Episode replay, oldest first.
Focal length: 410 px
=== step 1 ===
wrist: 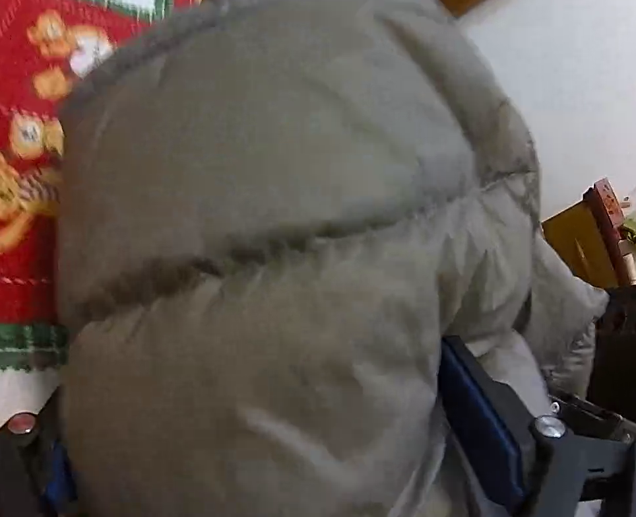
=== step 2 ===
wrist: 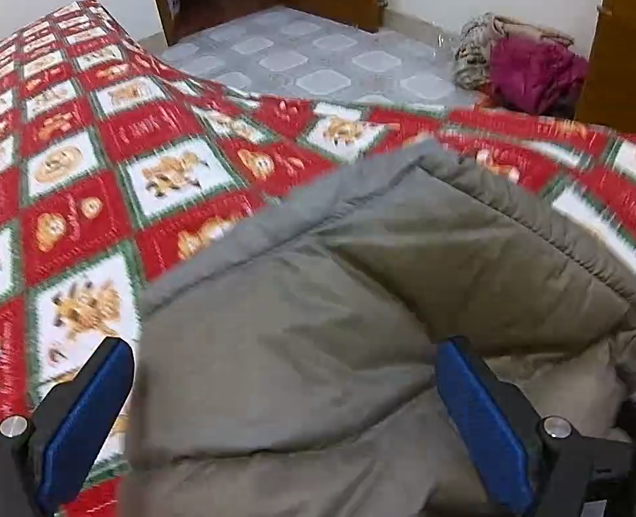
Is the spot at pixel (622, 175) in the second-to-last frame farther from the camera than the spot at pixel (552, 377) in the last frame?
yes
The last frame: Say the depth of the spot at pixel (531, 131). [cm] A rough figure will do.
28
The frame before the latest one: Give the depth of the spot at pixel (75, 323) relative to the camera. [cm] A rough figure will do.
8
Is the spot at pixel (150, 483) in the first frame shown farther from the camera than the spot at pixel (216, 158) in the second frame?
no
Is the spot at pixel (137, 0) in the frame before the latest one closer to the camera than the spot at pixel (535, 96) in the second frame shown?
yes
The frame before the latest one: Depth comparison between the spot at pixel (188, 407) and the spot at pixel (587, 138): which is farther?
spot at pixel (587, 138)
